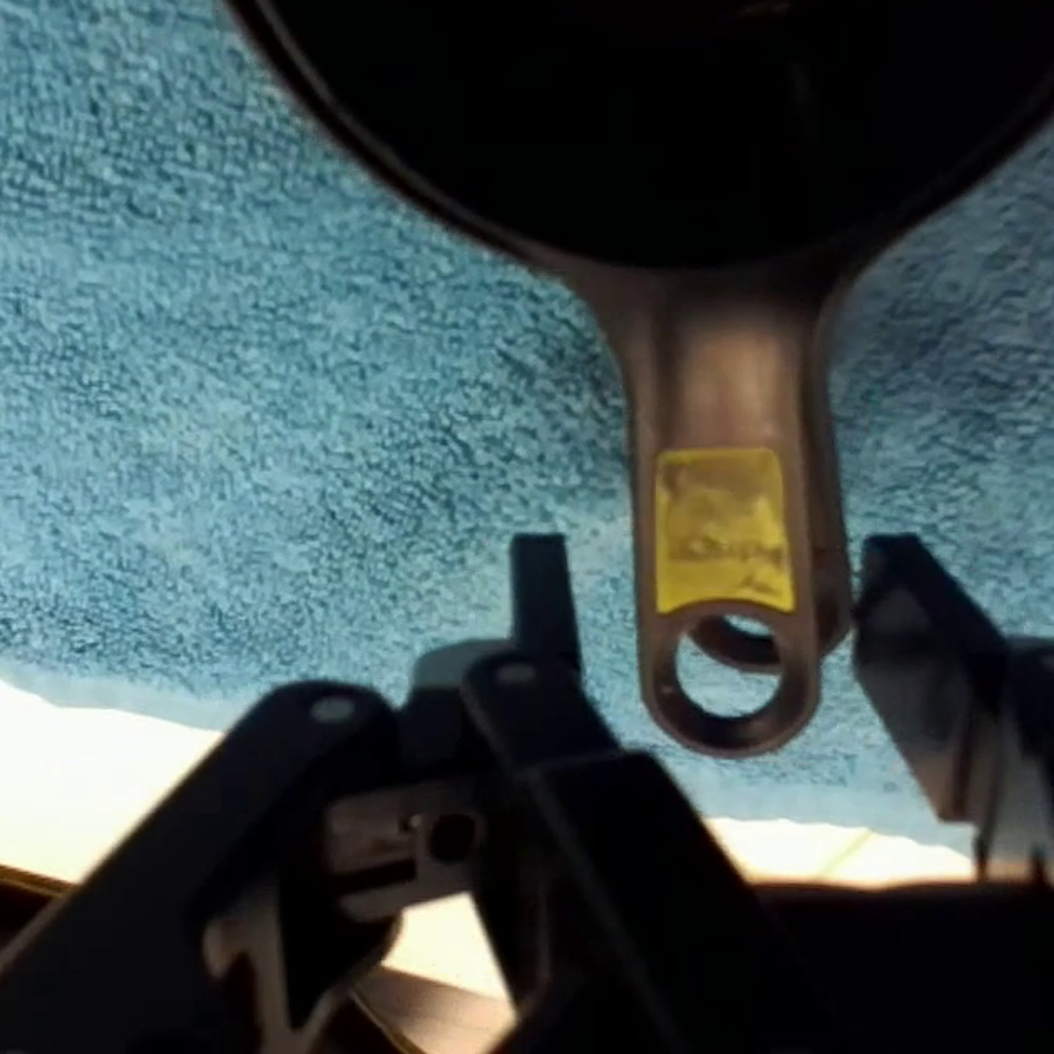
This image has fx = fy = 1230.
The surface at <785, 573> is 5 cm above the work surface.
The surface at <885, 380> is 0 cm above the work surface.
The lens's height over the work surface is 15 cm.
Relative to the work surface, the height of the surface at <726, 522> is 4 cm.
